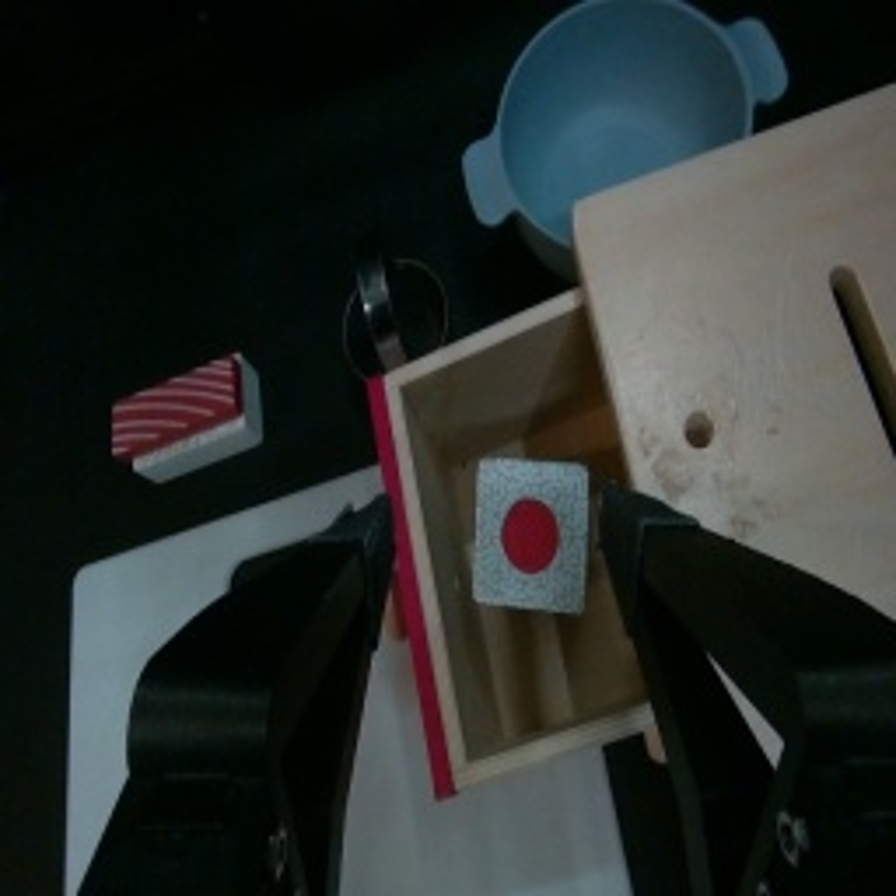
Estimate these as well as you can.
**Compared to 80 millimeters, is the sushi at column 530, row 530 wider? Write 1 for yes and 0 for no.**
0

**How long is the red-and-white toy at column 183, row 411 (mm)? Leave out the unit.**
88

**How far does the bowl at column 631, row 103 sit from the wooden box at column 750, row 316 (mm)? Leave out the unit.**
196

